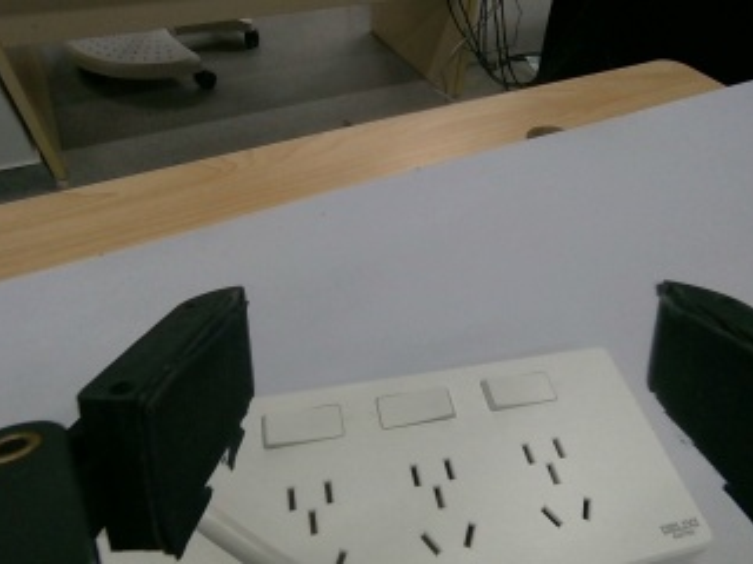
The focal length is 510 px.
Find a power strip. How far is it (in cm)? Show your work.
Position in the image: (492, 464)
Edges: (238, 457), (664, 457)
Apparent size = 664 - 238 = 426 px
True size ≈ 16.1 cm
Distance from the camera = focal length * true size / apparent size = 510 * 16.1 / 426 = 19.3 cm
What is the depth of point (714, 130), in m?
0.42
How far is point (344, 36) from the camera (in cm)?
196.2
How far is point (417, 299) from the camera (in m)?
0.27
